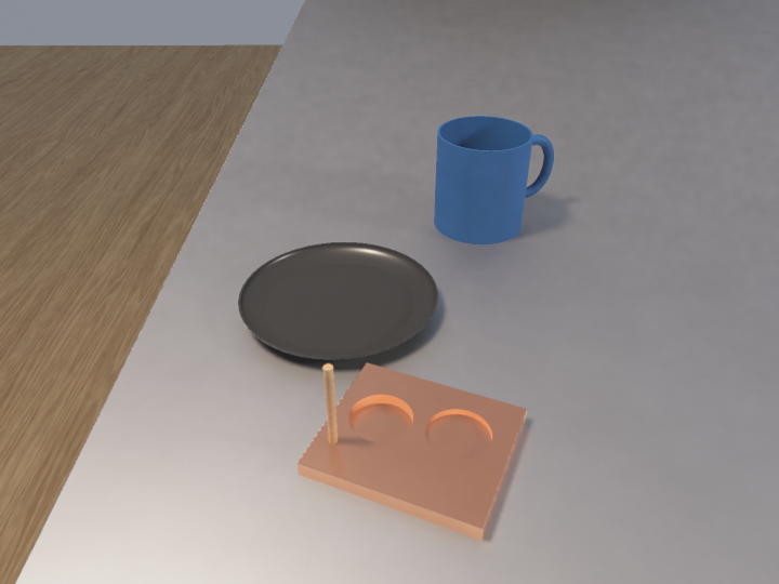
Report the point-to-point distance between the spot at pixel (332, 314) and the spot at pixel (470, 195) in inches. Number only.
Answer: 7
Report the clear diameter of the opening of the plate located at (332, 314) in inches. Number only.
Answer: 6
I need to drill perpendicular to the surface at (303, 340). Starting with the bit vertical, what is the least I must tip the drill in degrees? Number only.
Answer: 1
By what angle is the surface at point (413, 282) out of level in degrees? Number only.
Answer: 20
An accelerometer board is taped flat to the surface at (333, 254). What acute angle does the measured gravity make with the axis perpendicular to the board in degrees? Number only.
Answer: 24
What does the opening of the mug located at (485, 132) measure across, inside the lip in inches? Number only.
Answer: 3
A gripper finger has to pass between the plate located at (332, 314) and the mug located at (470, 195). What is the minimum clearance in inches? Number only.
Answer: 3
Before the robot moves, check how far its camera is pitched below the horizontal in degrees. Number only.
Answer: 35
